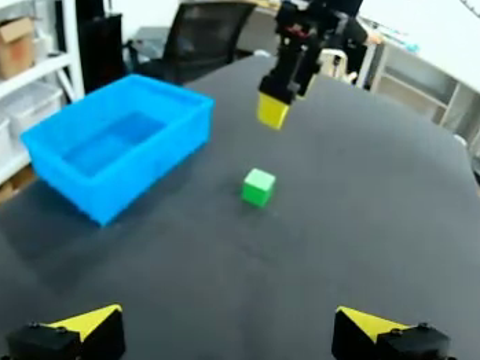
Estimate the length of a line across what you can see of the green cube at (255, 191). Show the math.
Actual size ≈ 4.4 cm
Edge pixels: (250, 204), (264, 171)
Apparent size = √((264 − 250)² + (204 − 171)²) = 36 px
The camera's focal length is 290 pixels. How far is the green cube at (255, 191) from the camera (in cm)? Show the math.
Distance from the camera = focal length × actual size ÷ apparent size = 290 × 4.4 ÷ 36 = 35.4 cm
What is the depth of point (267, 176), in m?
0.36
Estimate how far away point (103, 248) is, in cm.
29.1
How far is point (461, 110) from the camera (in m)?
1.97
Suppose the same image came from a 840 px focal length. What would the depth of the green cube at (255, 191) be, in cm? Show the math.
Distance from the camera = focal length × actual size ÷ apparent size = 840 × 4.4 ÷ 36 = 102.7 cm
